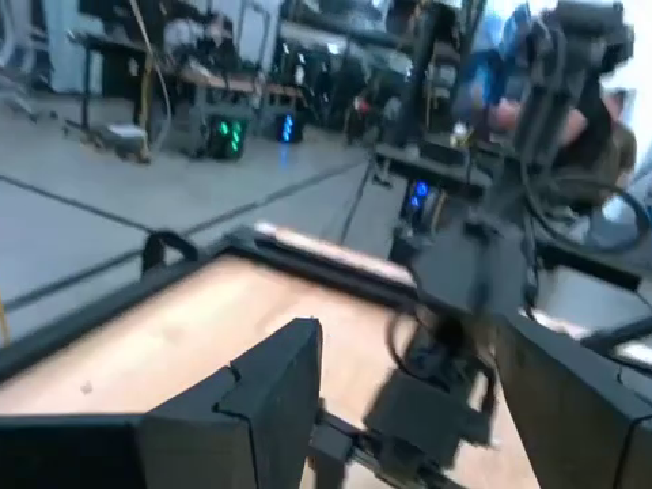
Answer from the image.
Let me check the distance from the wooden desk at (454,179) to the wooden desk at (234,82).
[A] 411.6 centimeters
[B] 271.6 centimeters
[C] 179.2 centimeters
A
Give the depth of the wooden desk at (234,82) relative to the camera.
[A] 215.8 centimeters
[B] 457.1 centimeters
B
